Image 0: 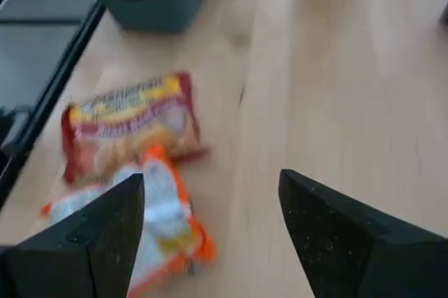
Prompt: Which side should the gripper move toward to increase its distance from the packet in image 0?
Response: right

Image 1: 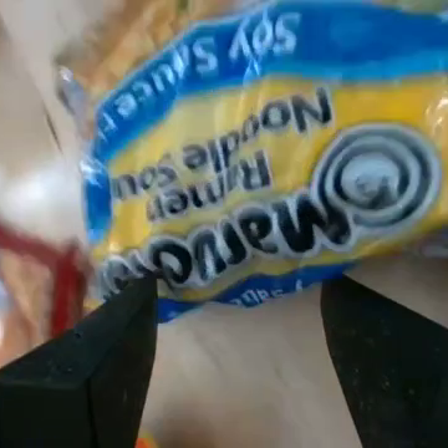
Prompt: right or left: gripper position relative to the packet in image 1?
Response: left

